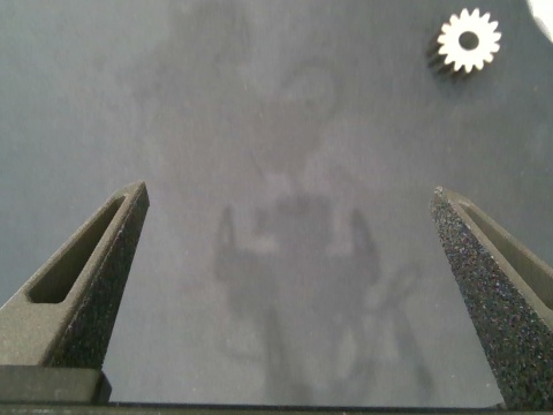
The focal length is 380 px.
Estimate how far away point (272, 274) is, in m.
0.31
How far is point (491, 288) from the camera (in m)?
0.09
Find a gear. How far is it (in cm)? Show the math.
Pixel: (467, 45)
Edge pixels: (441, 30), (492, 58)
Size in the image = √((492 - 441)² + (58 - 30)²) = 58 px
Real size ≈ 4.1 cm
Distance from the camera = focal length · real size / size in the image = 380 · 4.1 / 58 = 26.9 cm
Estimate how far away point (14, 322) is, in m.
0.07
